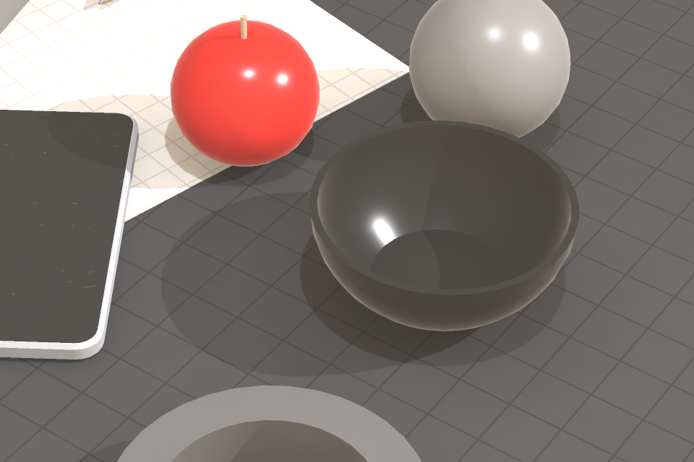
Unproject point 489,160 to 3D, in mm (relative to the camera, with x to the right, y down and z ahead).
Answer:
(56, -28, 804)

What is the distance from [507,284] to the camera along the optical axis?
0.73m

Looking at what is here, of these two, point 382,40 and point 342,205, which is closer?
point 342,205

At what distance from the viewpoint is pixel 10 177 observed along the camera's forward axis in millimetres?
824

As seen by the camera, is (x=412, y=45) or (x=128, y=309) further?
(x=412, y=45)

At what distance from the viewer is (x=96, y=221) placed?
31.65 inches

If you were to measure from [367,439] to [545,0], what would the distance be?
0.31m

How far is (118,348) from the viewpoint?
763mm

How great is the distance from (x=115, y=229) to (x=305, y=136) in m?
0.09

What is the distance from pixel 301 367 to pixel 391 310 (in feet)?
0.14

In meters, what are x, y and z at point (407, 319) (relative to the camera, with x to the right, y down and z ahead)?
(0.022, 0.032, 0.745)

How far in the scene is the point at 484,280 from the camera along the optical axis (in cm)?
78.8

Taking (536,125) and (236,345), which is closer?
(236,345)

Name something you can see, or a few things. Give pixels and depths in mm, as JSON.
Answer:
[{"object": "bowl", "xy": [443, 222], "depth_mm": 810}]

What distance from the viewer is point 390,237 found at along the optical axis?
2.640 ft

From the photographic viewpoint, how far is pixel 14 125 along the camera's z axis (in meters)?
0.85

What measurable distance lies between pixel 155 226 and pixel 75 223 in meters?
0.03

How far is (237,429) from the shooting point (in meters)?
0.70
